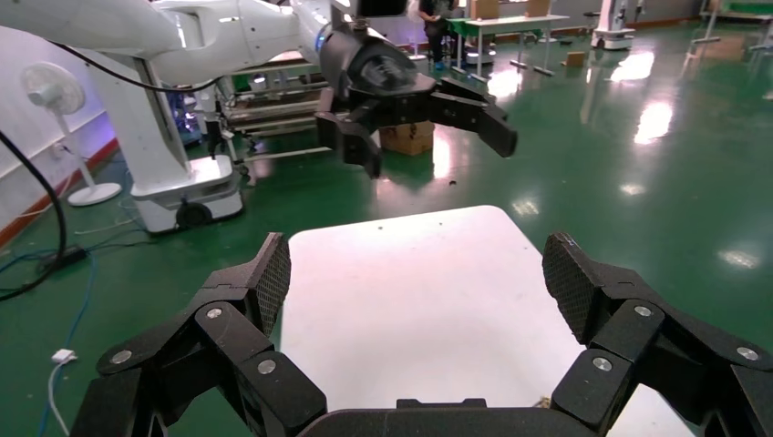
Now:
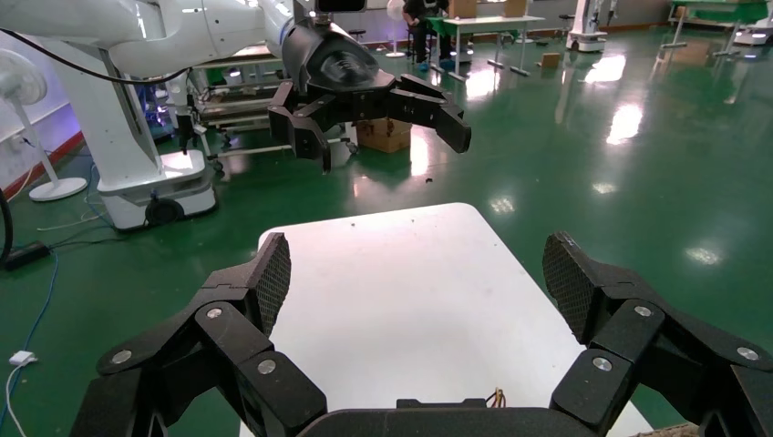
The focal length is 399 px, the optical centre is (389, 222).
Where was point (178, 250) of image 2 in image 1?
[206, 253]
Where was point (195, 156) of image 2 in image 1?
[223, 161]
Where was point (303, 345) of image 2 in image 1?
[329, 350]
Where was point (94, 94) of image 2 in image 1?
[128, 102]
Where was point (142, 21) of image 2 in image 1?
[182, 31]
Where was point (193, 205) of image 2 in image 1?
[221, 209]
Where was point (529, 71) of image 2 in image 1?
[553, 71]
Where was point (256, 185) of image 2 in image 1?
[281, 188]
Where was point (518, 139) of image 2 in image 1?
[542, 140]
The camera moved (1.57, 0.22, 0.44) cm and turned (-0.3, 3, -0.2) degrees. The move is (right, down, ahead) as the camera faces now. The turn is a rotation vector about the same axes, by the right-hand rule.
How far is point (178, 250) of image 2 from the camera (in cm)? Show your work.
Match in image 1: (206, 253)
Lens distortion: small
Corrected for the turn = (206, 253) rotated by (0.3, -3, 0.2) degrees = (180, 251)
Parallax in x = 180 - 178 = 2 px, too small to triangulate
Depth by eye ~ 210.4 cm
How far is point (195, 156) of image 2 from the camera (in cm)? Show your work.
Match in image 1: (223, 161)
Lens distortion: small
Corrected for the turn = (223, 161) rotated by (0.3, -3, 0.2) degrees = (198, 157)
Parallax in x = 198 - 195 = 3 px, too small to triangulate
Depth by eye ~ 239.3 cm
